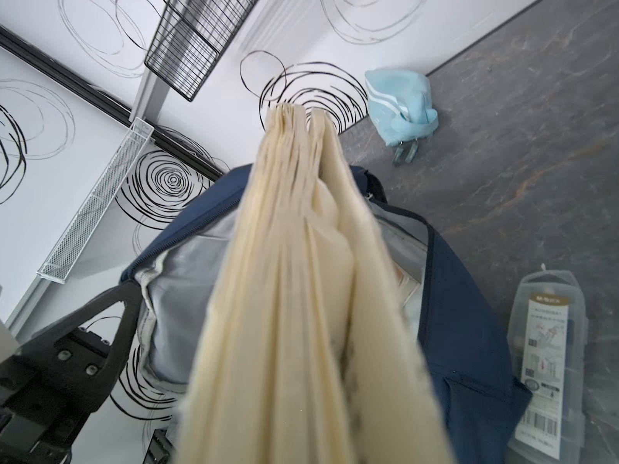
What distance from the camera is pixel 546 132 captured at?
30.3 cm

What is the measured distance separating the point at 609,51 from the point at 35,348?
23.25 inches

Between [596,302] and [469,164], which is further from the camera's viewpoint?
[469,164]

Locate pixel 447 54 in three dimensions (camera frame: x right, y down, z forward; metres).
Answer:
(0.260, -0.316, 0.501)

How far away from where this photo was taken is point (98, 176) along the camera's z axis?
28.26 inches

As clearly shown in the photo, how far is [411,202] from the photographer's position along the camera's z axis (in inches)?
15.73

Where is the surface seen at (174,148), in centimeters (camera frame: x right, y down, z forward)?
(-46.1, -26.6, 86.5)

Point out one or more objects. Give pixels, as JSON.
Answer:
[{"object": "clear plastic box", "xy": [547, 362]}]

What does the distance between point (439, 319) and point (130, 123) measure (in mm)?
952

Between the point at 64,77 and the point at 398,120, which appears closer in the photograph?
the point at 398,120

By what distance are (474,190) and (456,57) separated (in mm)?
277

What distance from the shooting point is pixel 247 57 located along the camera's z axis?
23.55 inches

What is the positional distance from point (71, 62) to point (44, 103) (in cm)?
12.6

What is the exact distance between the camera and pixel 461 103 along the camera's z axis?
412mm

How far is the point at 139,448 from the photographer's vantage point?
2.155 ft

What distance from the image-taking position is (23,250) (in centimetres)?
58.9

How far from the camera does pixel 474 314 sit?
0.216 meters

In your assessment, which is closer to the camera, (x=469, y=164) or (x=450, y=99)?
(x=469, y=164)
